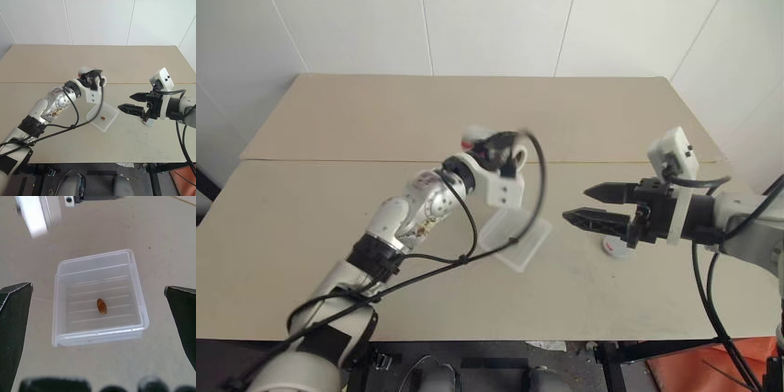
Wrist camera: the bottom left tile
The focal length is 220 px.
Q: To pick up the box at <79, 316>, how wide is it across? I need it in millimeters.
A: 110 millimeters
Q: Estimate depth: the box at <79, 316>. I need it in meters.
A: 0.269 meters
